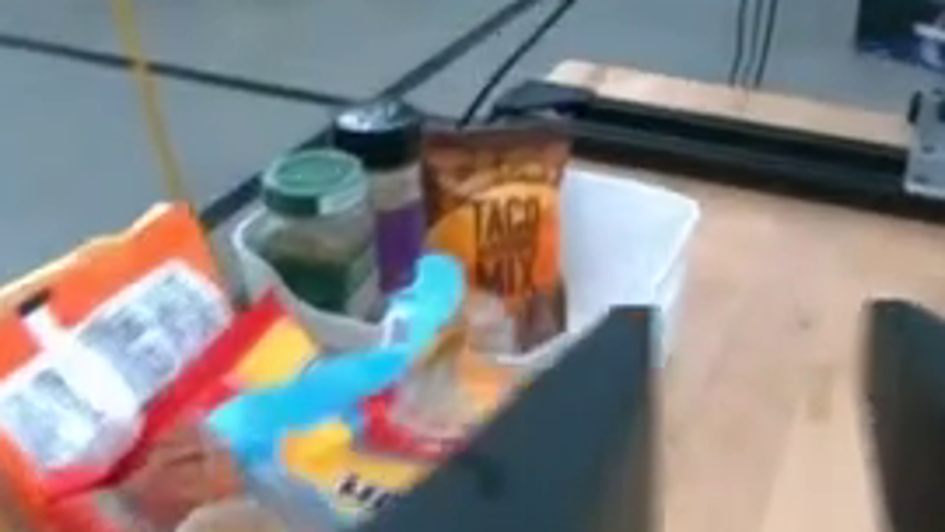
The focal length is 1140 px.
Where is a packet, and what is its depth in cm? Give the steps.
Position in the image: (491, 166)
Endpoints: (428, 239), (558, 239)
Apparent size = 558 - 428 = 130 px
Actual size ≈ 6.2 cm
Depth = focal length * actual size / apparent size = 1140 * 6.2 / 130 = 54.4 cm
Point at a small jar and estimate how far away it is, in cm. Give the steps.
Position in the image: (306, 239)
Endpoints: (313, 152), (313, 306)
Apparent size = 306 - 152 = 154 px
Actual size ≈ 6.9 cm
Depth = focal length * actual size / apparent size = 1140 * 6.9 / 154 = 51.1 cm
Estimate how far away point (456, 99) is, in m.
3.024
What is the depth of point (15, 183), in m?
2.466
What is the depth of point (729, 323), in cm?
61.6
